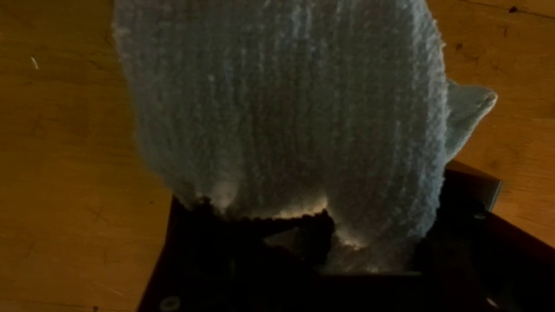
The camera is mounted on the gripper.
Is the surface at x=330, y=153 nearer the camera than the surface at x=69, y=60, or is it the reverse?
surface at x=330, y=153
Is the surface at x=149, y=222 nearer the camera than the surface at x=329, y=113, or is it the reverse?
surface at x=329, y=113
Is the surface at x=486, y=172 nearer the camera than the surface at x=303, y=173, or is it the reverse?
surface at x=303, y=173
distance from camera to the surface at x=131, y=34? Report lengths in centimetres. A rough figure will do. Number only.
8
